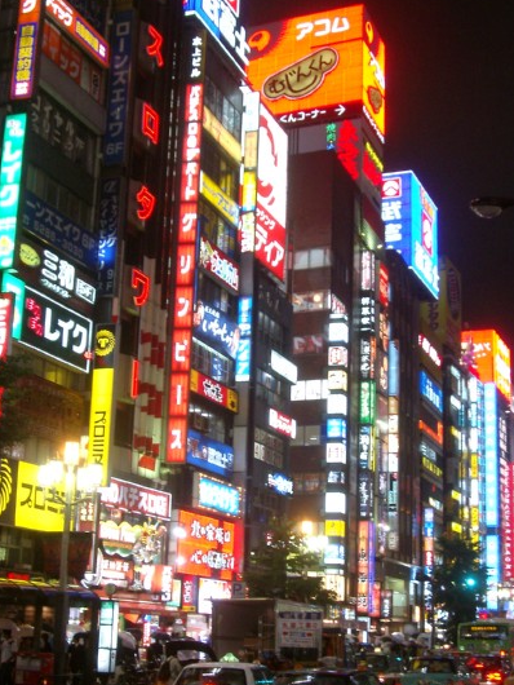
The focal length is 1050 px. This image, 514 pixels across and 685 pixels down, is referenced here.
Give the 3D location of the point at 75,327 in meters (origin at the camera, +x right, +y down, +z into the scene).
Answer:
(-7.23, -0.59, 41.94)

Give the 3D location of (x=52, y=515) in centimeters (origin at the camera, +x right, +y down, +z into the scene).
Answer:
(-775, 653, 3976)

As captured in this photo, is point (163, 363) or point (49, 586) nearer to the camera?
point (49, 586)

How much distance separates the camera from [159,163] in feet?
160

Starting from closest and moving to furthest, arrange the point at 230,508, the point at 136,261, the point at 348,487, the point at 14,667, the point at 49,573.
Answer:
the point at 14,667, the point at 49,573, the point at 136,261, the point at 230,508, the point at 348,487

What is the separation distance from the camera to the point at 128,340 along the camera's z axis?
4704 cm

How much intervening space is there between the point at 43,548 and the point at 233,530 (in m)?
19.8

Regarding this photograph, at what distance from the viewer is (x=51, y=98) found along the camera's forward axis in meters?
42.2

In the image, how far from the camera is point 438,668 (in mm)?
29152

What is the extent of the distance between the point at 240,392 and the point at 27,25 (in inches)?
1040

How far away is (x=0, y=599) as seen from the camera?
28.3 m

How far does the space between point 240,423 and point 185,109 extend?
59.1 ft

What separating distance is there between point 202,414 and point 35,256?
59.4 ft

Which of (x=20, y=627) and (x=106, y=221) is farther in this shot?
(x=106, y=221)

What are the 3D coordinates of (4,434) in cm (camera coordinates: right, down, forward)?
(-515, 188, 2144)

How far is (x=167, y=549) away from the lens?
50.2 m

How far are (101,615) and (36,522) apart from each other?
7708mm

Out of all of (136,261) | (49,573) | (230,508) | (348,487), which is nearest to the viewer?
(49,573)

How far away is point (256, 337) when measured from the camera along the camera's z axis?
6188cm

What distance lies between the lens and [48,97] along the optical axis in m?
42.1

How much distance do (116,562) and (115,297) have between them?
11493mm

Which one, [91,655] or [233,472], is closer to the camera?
[91,655]

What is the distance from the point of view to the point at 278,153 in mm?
66403
